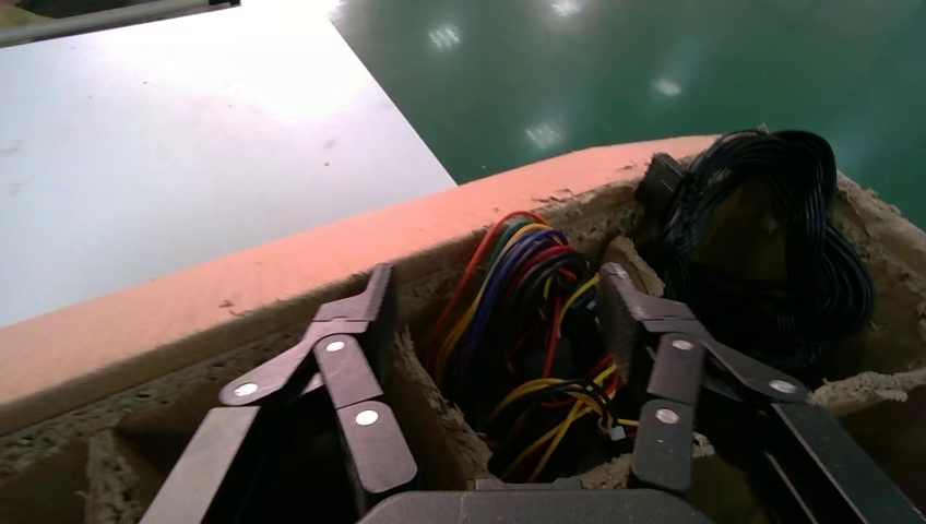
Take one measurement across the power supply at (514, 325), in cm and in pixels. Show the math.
Actual span ≈ 7.8 cm
Edges: (471, 258), (594, 449)
Apparent span = √((594 − 471)² + (449 − 258)²) = 227 px
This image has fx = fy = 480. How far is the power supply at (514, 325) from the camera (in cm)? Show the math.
Distance from the camera = focal length × actual span ÷ apparent span = 480 × 7.8 ÷ 227 = 16.5 cm
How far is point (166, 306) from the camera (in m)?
0.170
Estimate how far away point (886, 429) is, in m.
0.203
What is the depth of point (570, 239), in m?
0.191
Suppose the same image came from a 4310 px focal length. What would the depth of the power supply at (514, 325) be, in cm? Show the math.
Distance from the camera = focal length × actual span ÷ apparent span = 4310 × 7.8 ÷ 227 = 148.1 cm
